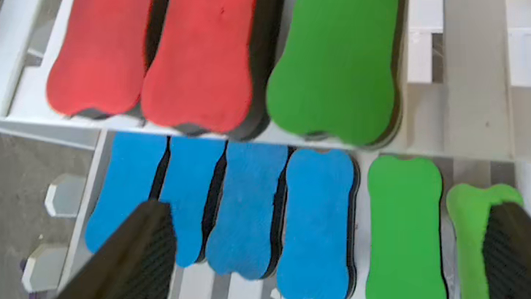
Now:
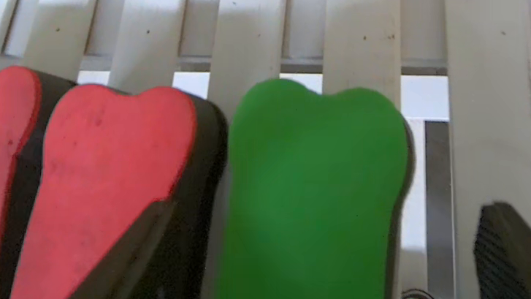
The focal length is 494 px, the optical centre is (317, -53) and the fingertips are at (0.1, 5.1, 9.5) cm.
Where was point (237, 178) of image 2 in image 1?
out of view
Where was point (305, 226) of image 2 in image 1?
out of view
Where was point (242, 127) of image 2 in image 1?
out of view
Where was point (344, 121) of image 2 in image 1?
out of view
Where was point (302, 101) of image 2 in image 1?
out of view
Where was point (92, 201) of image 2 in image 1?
out of view
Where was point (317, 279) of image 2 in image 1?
[357, 10]
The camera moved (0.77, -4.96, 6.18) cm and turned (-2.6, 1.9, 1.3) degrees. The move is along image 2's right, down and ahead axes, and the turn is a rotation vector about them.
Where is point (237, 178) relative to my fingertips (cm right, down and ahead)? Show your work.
Match in image 1: out of view, so can't triangulate
Estimated depth ~ 10.4 cm
Right of the camera ~ -1.7 cm
Down from the camera ~ 4.5 cm
From the fingertips = (right, down, depth) - fingertips = (-1.7, 4.5, 10.4) - (0.1, 5.1, 9.5) = (-1.8, -0.6, 0.9) cm
Is that point where the fingertips would close? maybe
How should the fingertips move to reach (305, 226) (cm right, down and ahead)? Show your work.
Match in image 1: out of view, so can't triangulate
Estimated depth ~ 9.7 cm
Right of the camera ~ -0.3 cm
Down from the camera ~ 5.1 cm
From the fingertips = (right, down, depth) - fingertips = (-0.3, 5.1, 9.7) - (0.1, 5.1, 9.5) = (-0.4, 0.0, 0.2) cm
Is that point where the fingertips would close? yes
